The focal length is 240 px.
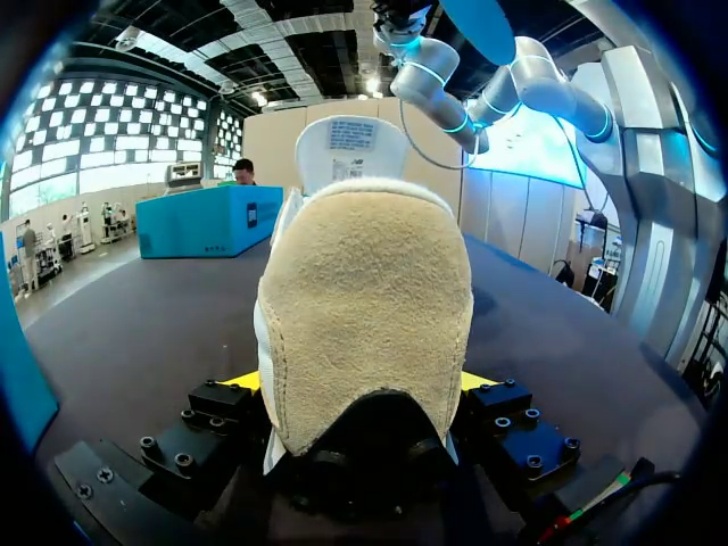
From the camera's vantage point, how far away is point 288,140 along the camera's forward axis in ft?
7.207

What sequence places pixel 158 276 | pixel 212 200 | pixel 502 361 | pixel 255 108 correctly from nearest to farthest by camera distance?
pixel 502 361 < pixel 158 276 < pixel 212 200 < pixel 255 108

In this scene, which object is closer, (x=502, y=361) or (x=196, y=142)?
(x=502, y=361)

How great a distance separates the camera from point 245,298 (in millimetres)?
261

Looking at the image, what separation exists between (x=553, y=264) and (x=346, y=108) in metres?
2.790

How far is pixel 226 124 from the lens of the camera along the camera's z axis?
4840 millimetres

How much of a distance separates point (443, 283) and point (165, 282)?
0.402 metres

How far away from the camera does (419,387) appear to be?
0.207ft

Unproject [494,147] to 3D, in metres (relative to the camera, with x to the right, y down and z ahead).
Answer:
(1.078, -1.071, 1.529)

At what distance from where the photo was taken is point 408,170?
2.048 meters

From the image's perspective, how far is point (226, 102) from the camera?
452.9 centimetres

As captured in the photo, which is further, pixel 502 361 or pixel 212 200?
pixel 212 200

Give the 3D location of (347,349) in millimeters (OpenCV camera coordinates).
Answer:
(-4, 19, 61)

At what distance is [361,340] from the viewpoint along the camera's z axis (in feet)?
0.199

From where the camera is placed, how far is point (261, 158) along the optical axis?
7.551ft

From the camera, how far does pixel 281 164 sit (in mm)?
2306

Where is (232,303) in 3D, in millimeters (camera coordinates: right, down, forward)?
(-149, 28, 249)

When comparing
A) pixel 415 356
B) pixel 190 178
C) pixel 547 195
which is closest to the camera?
pixel 415 356

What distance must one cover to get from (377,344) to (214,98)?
7358 mm

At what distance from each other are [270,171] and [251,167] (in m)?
0.662

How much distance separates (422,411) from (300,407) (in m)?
0.036

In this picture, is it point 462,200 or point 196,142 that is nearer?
point 462,200
